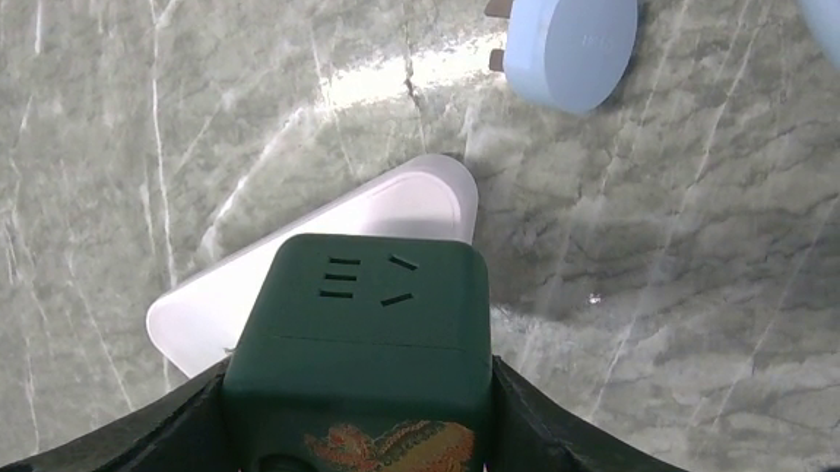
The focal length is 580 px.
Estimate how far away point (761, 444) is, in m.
0.182
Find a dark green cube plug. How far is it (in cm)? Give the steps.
Location: (358, 383)
Opposite edges: (226, 378), (490, 393)
Apparent size = √((490 - 226)² + (393 - 378)²) = 264 px
Real size ≈ 5.4 cm
Depth = focal length × real size / apparent size = 580 × 5.4 / 264 = 11.9 cm
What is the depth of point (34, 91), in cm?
28.7
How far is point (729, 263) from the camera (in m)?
0.169
